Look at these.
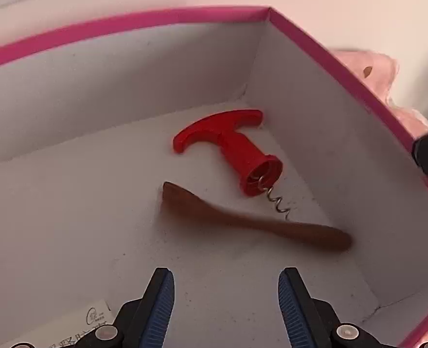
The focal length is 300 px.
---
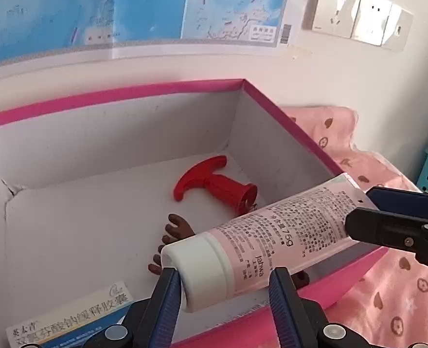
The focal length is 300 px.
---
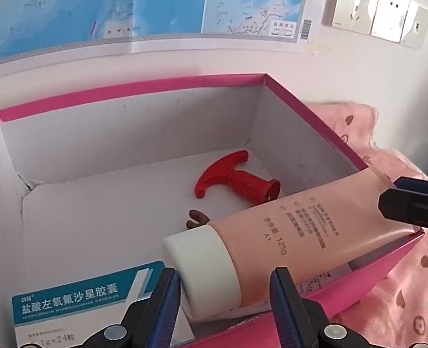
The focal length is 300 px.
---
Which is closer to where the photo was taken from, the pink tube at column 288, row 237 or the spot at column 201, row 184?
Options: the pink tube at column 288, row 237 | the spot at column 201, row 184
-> the pink tube at column 288, row 237
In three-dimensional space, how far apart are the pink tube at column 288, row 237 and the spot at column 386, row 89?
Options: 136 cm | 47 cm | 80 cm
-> 47 cm
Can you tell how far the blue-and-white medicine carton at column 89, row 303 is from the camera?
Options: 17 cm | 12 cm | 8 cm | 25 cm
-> 17 cm
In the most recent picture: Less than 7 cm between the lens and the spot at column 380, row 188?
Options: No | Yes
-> No
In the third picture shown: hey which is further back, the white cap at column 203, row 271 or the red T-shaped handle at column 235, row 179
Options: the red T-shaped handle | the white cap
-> the red T-shaped handle
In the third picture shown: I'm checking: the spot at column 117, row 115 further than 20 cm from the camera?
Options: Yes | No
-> Yes
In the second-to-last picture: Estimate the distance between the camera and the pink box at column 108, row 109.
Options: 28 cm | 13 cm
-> 28 cm
